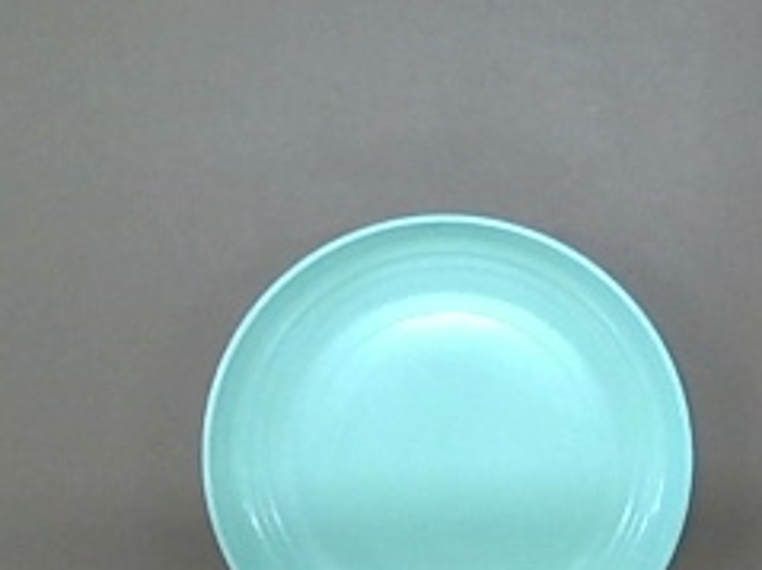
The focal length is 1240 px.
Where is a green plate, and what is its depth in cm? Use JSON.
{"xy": [447, 456], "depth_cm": 51.9}
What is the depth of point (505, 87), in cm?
50.5
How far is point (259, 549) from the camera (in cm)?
51.0
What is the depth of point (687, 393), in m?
0.523
